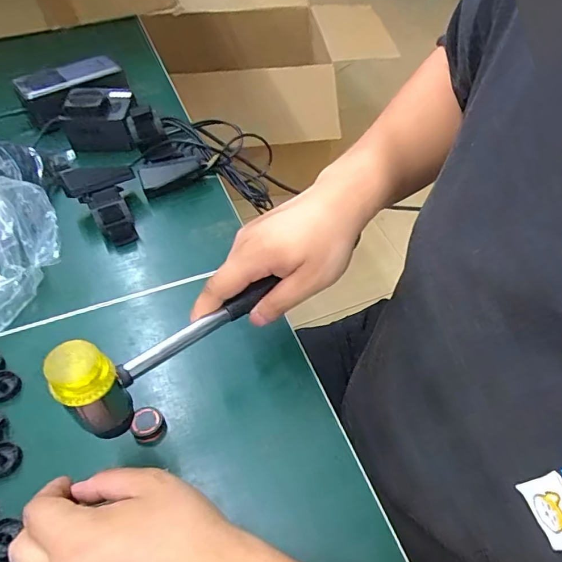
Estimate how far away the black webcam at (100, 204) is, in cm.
48.0
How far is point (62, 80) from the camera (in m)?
0.558
